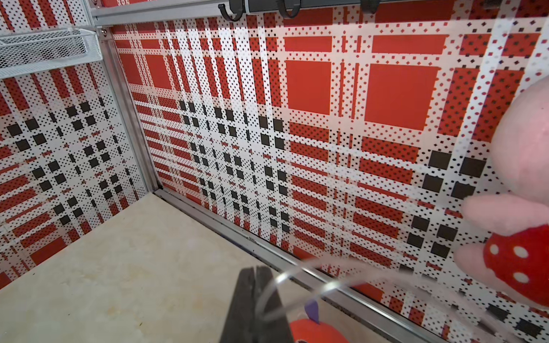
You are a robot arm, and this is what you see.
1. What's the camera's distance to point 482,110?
26.8 centimetres
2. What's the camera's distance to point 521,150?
18.8 centimetres
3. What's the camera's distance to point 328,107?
35.6 centimetres
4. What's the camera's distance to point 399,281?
46.1 centimetres
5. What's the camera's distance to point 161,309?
45.5 centimetres
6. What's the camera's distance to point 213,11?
32.6 centimetres
